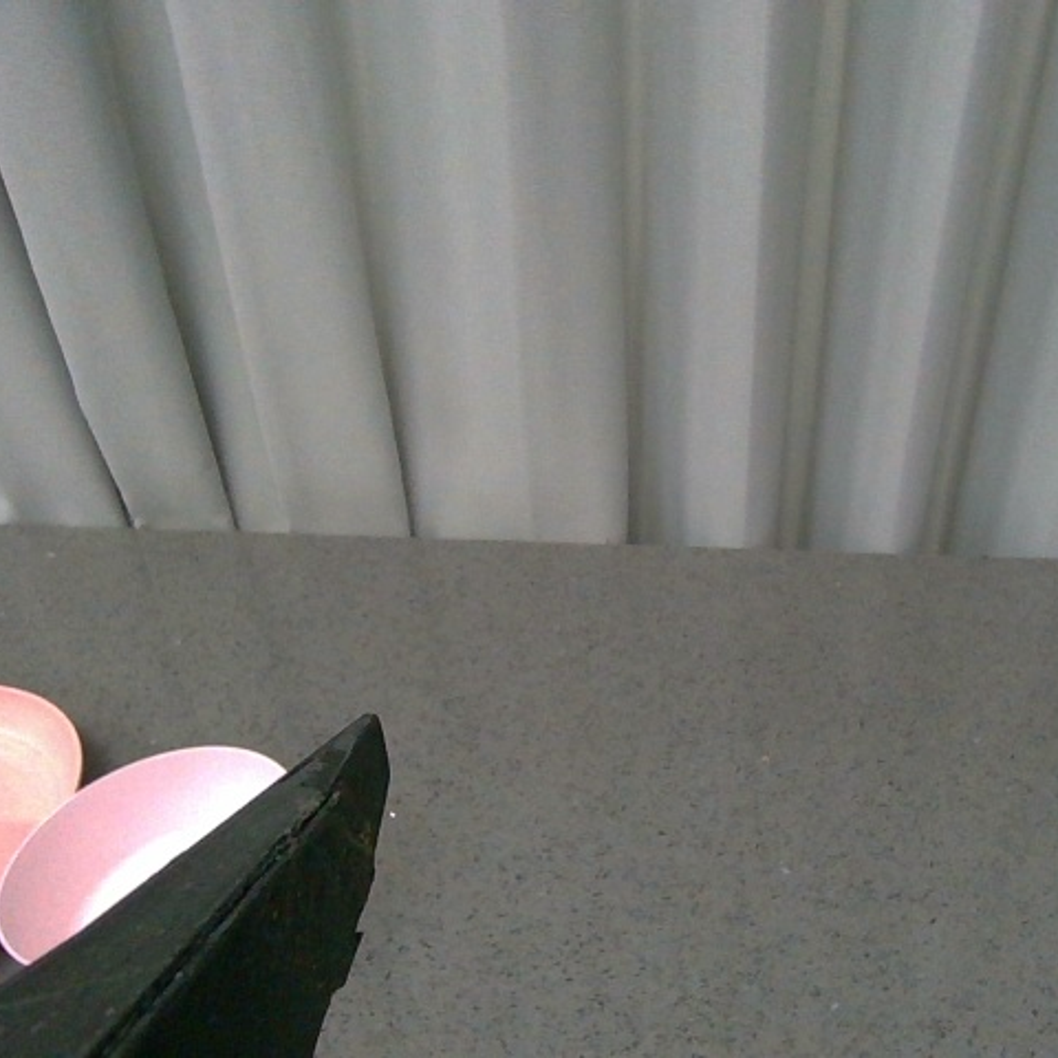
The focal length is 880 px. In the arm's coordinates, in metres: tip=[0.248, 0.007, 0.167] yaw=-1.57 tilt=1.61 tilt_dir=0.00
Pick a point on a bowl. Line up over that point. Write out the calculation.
Bowl: at (117, 847)
Going straight down, the gripper lands: below the picture
Gap right in the picture ≈ -0.271 m
Gap up in the picture ≈ 0.221 m
Picture right, in the arm's axes = (cos(yaw), sin(yaw)) = (cos(-1.57), sin(-1.57)) = (0.001, -1.000)
Picture up, in the arm's axes = (-sin(yaw), cos(yaw)) = (1.000, 0.001)
Move = gap right × picture right + gap up × picture up = -0.271 × (0.001, -1.000) + 0.221 × (1.000, 0.001) = (0.221, 0.271) m
Goal = tip + move = (0.248, 0.007) + (0.221, 0.271) = (0.469, 0.278) m
Distance to move = √(0.221² + 0.271²) = 0.350 m
Already lined up (within 0.02 m)? 0.350 ≥ 0.02, so no
